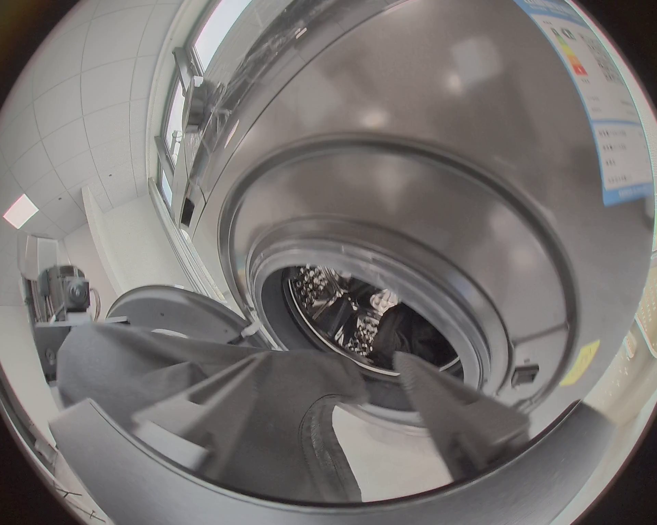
Q: how far is it the surface at (315, 208) to the surface at (364, 240)
(Unit: mm)
A: ~40 millimetres
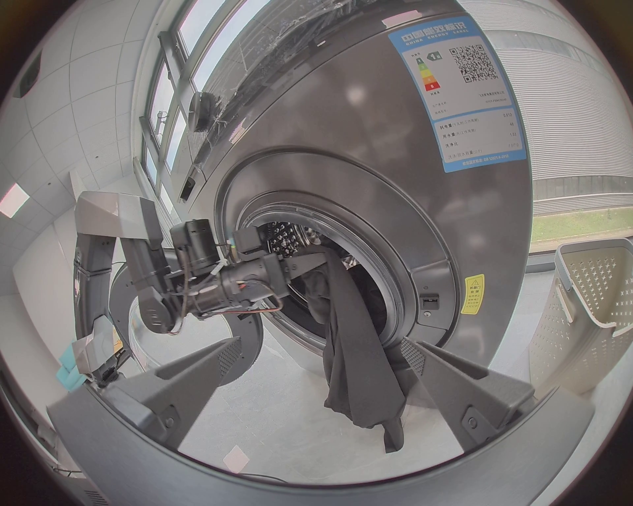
Q: how far is it the surface at (178, 302) to the surface at (284, 97)
(Unit: mm)
A: ~267 millimetres
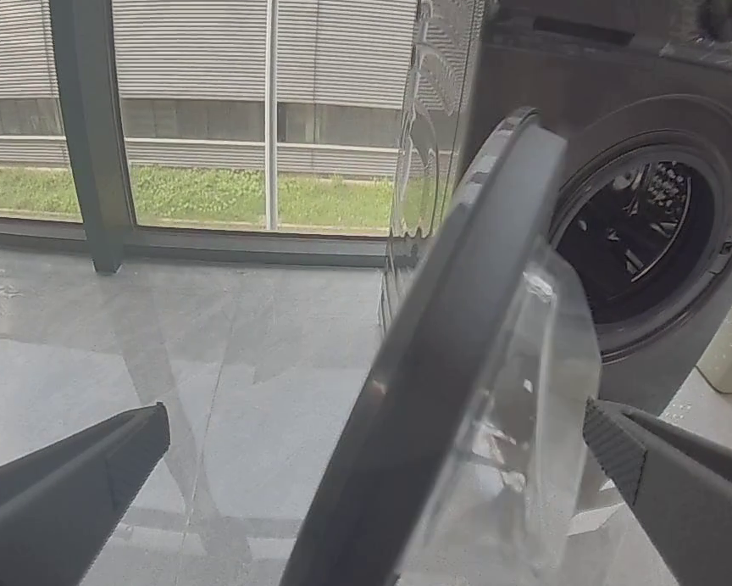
Q: how far is it the surface at (80, 258) to the surface at (329, 21)
(Unit: mm)
A: ~975 millimetres
